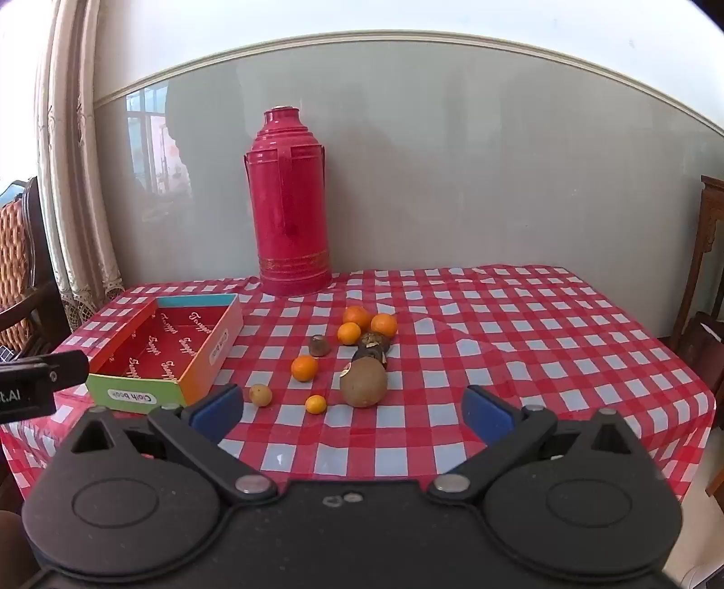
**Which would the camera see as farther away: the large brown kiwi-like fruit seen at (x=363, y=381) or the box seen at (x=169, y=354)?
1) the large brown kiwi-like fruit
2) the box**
2

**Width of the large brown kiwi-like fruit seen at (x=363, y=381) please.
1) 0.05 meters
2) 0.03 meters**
1

